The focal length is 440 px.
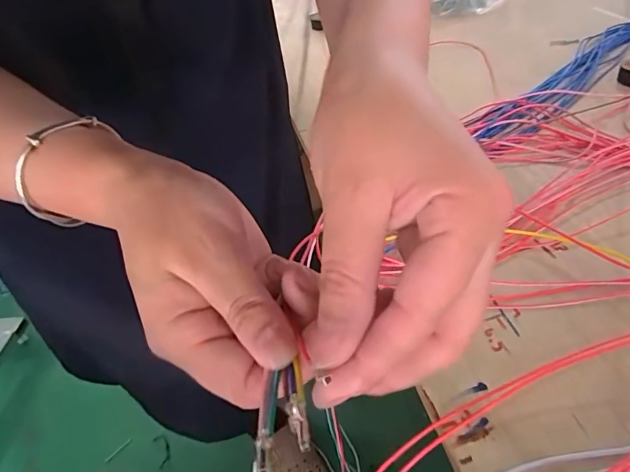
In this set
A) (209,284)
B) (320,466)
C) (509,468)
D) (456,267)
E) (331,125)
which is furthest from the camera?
(320,466)

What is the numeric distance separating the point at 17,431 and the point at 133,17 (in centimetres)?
122.6

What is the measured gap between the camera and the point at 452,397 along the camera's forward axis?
0.249 meters

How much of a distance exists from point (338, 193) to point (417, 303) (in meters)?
0.045

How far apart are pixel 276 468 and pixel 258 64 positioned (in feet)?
2.503

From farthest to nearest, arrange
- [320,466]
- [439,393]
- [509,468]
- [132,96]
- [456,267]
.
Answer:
[320,466] > [132,96] > [439,393] > [509,468] > [456,267]

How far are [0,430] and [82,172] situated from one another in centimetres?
125.7

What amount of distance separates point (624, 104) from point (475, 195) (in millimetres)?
427

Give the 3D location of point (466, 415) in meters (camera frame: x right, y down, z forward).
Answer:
(0.083, 0.097, 0.240)

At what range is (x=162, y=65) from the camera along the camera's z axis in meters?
0.371

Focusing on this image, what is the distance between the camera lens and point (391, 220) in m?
0.150

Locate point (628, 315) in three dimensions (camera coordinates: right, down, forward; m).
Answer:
(0.206, 0.052, 0.276)

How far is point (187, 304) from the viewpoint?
0.197 meters

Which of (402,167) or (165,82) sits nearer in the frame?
(402,167)

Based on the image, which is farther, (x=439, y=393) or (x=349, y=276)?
(x=439, y=393)

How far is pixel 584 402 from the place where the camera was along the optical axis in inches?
9.33

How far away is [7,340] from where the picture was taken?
4.243ft

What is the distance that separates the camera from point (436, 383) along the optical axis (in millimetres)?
256

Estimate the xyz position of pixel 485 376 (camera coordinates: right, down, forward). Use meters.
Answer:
(0.100, 0.081, 0.255)

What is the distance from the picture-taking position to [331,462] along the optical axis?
88.4cm

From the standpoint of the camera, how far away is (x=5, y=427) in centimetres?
118.8

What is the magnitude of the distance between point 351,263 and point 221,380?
0.084 metres

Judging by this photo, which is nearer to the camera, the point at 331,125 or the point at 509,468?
the point at 331,125
